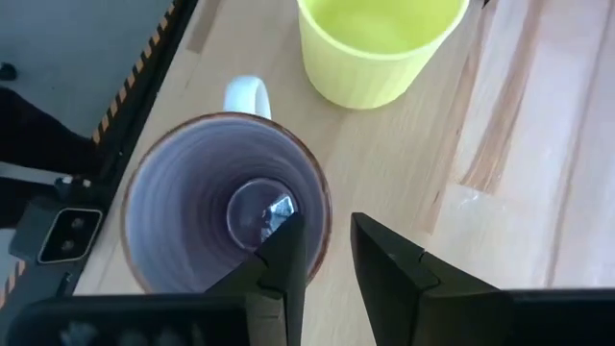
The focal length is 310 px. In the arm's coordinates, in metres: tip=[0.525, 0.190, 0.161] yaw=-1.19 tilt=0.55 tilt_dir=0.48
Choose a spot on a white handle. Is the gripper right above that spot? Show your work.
White handle: at (246, 99)
Spot straight below the gripper: (335, 225)
Gap right in the image ≈ -0.042 m
Gap up in the image ≈ 0.061 m
Image right, in the arm's axes = (cos(yaw), sin(yaw)) = (cos(-1.19), sin(-1.19)) = (0.372, -0.928)
Image up, in the arm's axes = (-sin(yaw), cos(yaw)) = (0.928, 0.372)
Move = gap right · image right + gap up · image up = -0.042 · (0.372, -0.928) + 0.061 · (0.928, 0.372) = (0.041, 0.062) m
Target = tip + move = (0.525, 0.190) + (0.041, 0.062) = (0.566, 0.252) m
Length of the move = √(0.041² + 0.062²) = 0.074 m
Lined up (within 0.02 m)? 0.074 ≥ 0.02, so no
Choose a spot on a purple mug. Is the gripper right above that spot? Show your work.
Purple mug: at (178, 235)
Spot straight below the gripper: (335, 225)
Gap right in the image ≈ -0.076 m
Gap up in the image ≈ -0.005 m
Image right, in the arm's axes = (cos(yaw), sin(yaw)) = (cos(-1.19), sin(-1.19)) = (0.372, -0.928)
Image up, in the arm's axes = (-sin(yaw), cos(yaw)) = (0.928, 0.372)
Move = gap right · image right + gap up · image up = -0.076 · (0.372, -0.928) + (-0.005) · (0.928, 0.372) = (-0.033, 0.069) m
Target = tip + move = (0.525, 0.190) + (-0.033, 0.069) = (0.492, 0.259) m
Length of the move = √((-0.033)² + 0.069²) = 0.076 m
Lined up (within 0.02 m)? 0.076 ≥ 0.02, so no
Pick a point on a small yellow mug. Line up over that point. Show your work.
Small yellow mug: at (372, 39)
Spot straight below the gripper: (335, 225)
Gap right in the image ≈ 0.036 m
Gap up in the image ≈ 0.156 m
Image right, in the arm's axes = (cos(yaw), sin(yaw)) = (cos(-1.19), sin(-1.19)) = (0.372, -0.928)
Image up, in the arm's axes = (-sin(yaw), cos(yaw)) = (0.928, 0.372)
Move = gap right · image right + gap up · image up = 0.036 · (0.372, -0.928) + 0.156 · (0.928, 0.372) = (0.158, 0.025) m
Target = tip + move = (0.525, 0.190) + (0.158, 0.025) = (0.683, 0.215) m
Length of the move = √(0.158² + 0.025²) = 0.160 m
Lined up before moving (within 0.02 m)? 0.160 ≥ 0.02, so no
